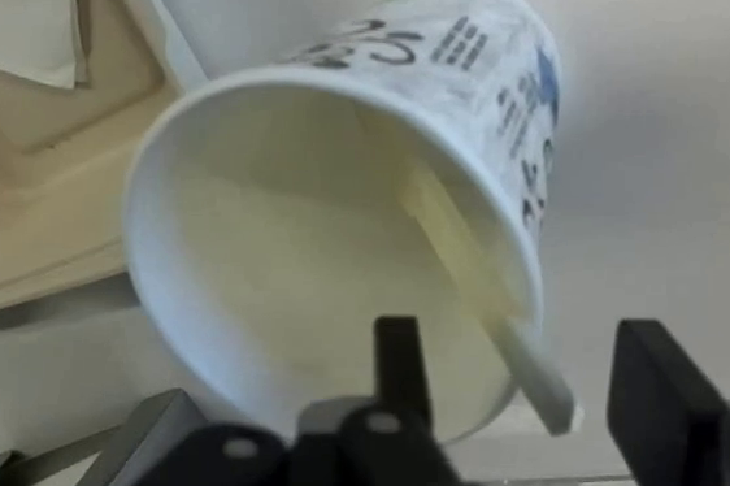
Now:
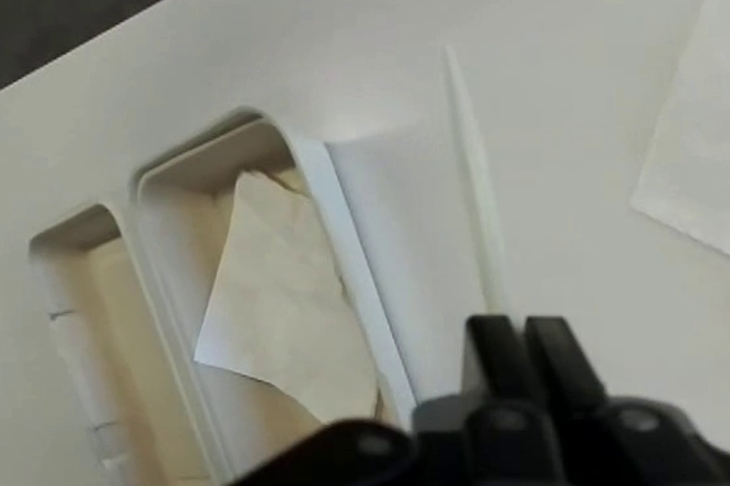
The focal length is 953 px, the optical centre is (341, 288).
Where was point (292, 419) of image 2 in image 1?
out of view
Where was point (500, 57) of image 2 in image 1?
out of view
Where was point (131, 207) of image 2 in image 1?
out of view
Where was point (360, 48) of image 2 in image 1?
out of view
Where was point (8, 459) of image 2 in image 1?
out of view
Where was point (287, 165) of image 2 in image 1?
out of view
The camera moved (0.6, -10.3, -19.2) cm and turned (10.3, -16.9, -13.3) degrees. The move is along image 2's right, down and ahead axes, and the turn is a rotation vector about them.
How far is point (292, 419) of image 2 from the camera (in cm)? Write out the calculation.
Match in image 1: out of view, so can't triangulate
Estimated depth ≈ 56.6 cm
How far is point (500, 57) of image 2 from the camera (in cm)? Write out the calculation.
Match in image 1: out of view, so can't triangulate
Estimated depth ≈ 41.1 cm
